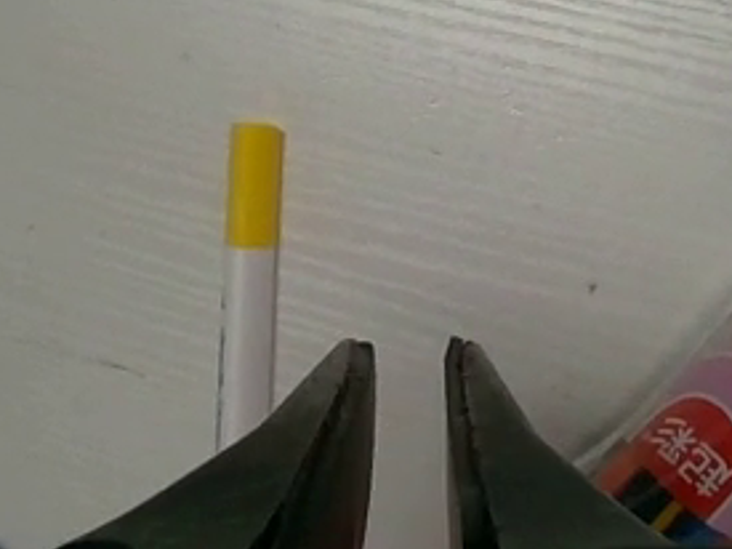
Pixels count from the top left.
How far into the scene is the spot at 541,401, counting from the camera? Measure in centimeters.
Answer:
Close to 25.7 centimeters.
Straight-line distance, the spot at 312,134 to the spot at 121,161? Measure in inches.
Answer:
approx 2.0 inches
